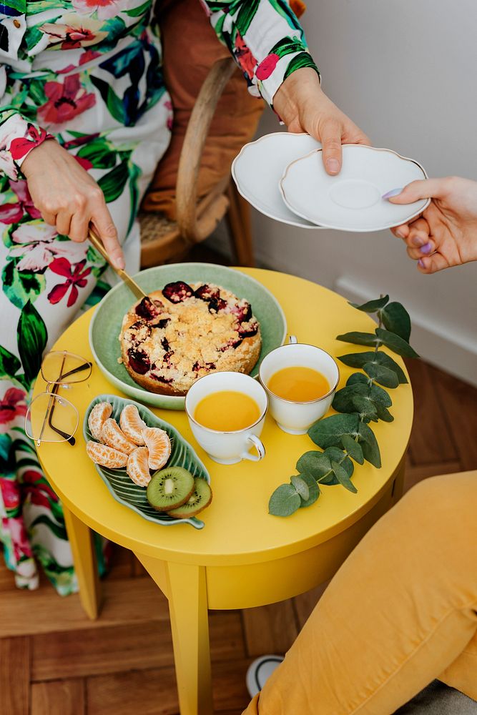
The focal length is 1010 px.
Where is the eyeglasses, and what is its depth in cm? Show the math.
Position in the image: (53, 402)
Edges: (38, 446), (69, 352)
Span in pixels = √((69 - 38)² + (446 - 352)²) = 99 px
Physical span ≈ 12.0 cm
Distance from the camera = focal length × physical span / span in pixels = 1010 × 12.0 / 99 = 122.4 cm
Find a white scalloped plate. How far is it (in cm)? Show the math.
Position in the image: (352, 189)
Edges: (281, 190), (428, 199)
Span in pixels = √((428 - 281)² + (199 - 190)²) = 147 px
Physical span ≈ 18.6 cm
Distance from the camera = focal length × physical span / span in pixels = 1010 × 18.6 / 147 = 127.8 cm
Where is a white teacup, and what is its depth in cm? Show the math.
Position in the image: (224, 439)
Edges: (217, 372), (238, 461)
Span in pixels = √((238 - 217)² + (461 - 372)²) = 91 px
Physical span ≈ 10.3 cm
Distance from the camera = focal length × physical span / span in pixels = 1010 × 10.3 / 91 = 114.3 cm
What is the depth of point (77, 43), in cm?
144.2
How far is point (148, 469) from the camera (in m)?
1.126
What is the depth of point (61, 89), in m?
1.484
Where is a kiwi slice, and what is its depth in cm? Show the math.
Position in the image: (169, 488)
Edges: (149, 503), (190, 473)
Span in pixels = √((190 - 149)² + (503 - 473)²) = 51 px
Physical span ≈ 5.5 cm
Distance from the camera = focal length × physical span / span in pixels = 1010 × 5.5 / 51 = 108.9 cm
